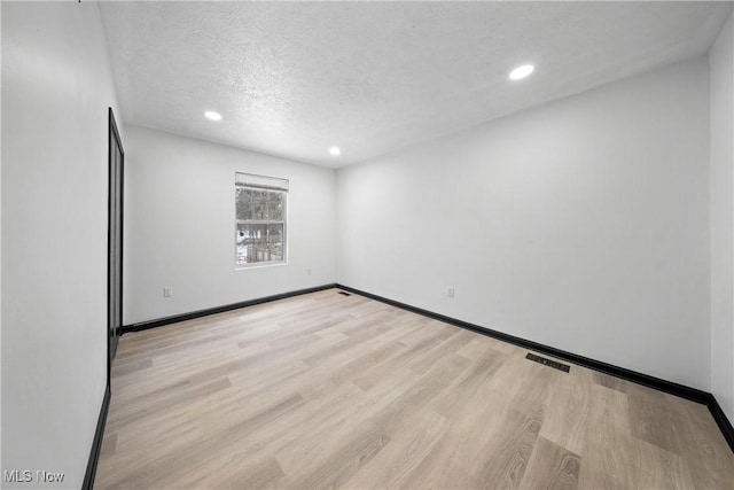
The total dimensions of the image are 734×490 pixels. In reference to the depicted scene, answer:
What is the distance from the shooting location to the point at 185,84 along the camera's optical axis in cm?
216

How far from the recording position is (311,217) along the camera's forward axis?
468 cm

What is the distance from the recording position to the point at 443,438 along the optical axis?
149 cm

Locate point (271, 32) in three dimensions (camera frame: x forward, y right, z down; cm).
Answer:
(160, -61, -135)

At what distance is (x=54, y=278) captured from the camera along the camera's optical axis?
2.77ft

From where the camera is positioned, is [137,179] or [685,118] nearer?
[685,118]

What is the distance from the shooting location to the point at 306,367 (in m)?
2.21

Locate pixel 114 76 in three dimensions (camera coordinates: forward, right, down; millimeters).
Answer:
(2041, -2062, -1374)

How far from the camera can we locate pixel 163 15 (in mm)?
1490

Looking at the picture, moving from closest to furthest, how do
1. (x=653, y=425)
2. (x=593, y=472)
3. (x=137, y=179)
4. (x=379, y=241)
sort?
(x=593, y=472)
(x=653, y=425)
(x=137, y=179)
(x=379, y=241)

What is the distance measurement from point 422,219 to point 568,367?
221cm

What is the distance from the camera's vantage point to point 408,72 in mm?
2014

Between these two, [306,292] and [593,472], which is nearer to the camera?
[593,472]

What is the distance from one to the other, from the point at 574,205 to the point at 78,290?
3.44 meters

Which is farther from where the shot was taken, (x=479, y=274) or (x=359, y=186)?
(x=359, y=186)

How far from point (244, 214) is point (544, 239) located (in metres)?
3.97

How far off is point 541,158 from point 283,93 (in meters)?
2.57

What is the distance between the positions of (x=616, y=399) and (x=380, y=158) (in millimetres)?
3827

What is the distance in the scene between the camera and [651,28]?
1.57 m

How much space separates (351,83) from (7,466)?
256 centimetres

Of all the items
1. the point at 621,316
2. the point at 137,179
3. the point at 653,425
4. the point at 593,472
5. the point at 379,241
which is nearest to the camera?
the point at 593,472

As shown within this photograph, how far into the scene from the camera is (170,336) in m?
2.80

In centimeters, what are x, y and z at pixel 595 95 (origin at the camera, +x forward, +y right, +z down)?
(219, 200, -130)
